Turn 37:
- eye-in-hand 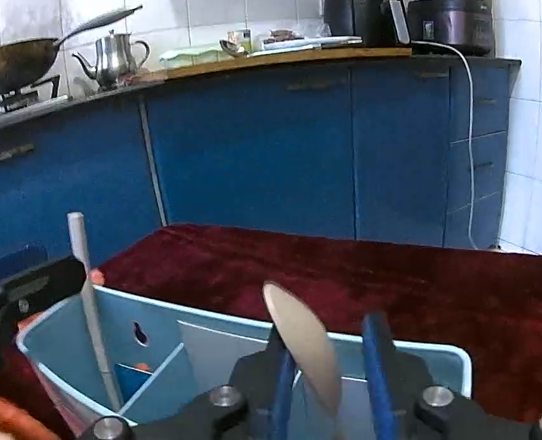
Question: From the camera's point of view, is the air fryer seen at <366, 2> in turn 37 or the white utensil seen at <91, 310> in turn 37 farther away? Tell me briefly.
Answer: The air fryer is more distant.

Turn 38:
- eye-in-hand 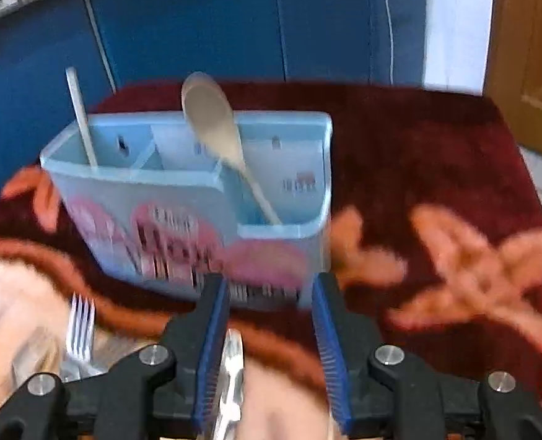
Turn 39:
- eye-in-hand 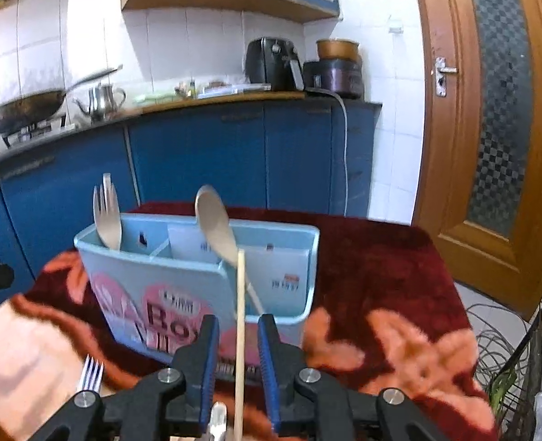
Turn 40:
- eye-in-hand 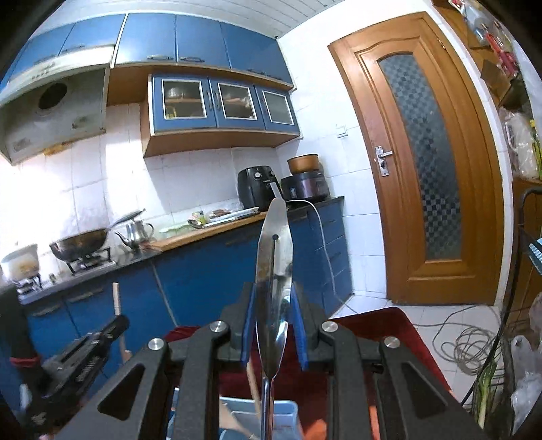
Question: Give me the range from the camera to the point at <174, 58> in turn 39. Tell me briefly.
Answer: 1.090 m.

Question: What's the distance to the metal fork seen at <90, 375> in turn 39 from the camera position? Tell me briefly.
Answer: Maybe 0.172 m.

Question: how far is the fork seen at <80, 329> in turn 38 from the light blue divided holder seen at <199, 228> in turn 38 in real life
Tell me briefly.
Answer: About 0.126 m.

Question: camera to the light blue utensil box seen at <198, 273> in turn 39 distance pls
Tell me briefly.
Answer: I'd say 0.155 m.

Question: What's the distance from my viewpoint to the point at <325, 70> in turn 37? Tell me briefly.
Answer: 0.799 m from the camera.

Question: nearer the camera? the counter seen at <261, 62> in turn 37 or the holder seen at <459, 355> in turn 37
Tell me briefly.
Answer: It's the holder.

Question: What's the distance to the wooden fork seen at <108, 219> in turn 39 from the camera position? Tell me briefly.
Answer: 0.224 m from the camera.

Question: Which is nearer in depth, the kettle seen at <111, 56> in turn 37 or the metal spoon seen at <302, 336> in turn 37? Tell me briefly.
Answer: The metal spoon is nearer.

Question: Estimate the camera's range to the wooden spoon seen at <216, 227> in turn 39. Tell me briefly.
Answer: About 0.199 m.

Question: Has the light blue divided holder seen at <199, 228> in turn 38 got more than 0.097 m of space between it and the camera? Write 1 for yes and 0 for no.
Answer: 1

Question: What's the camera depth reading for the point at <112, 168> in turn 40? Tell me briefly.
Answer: That's 0.891 m.

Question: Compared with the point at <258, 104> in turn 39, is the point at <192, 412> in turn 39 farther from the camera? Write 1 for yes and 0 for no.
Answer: 0

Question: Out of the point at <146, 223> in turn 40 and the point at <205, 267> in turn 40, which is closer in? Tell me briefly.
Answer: The point at <205, 267> in turn 40 is nearer.

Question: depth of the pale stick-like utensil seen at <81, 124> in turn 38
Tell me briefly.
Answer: That's 0.252 m.

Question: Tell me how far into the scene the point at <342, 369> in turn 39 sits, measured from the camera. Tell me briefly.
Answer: Its depth is about 0.218 m.

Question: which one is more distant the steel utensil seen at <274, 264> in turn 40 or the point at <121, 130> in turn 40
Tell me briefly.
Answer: The point at <121, 130> in turn 40 is farther.

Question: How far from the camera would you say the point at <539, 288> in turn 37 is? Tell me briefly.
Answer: Roughly 0.291 m from the viewpoint.

